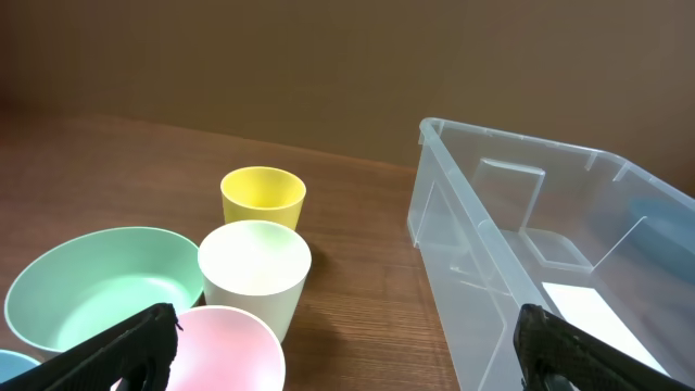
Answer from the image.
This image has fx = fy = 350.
What horizontal direction, left or right, takes the green bowl at <122, 269> to the pink cup at <230, 358> in this picture? right
What displacement of the green bowl at <122, 269>, in camera-frame left/right, up/down and forward/back, would make it coincide with the yellow cup at <264, 190>? Use cm. 10.7 right / 6.9 up / 6.1 forward
Against the green bowl at <122, 269>, is the light blue bowl at <17, 363> down or up in the picture? down
In the picture, would the light blue bowl at <17, 363> be moved right or left to get to the yellow cup at <264, 190>? right
Advancing 3 cm: do the gripper fingertips stop short of the pink cup at <230, 358>? Answer yes or no. Yes.
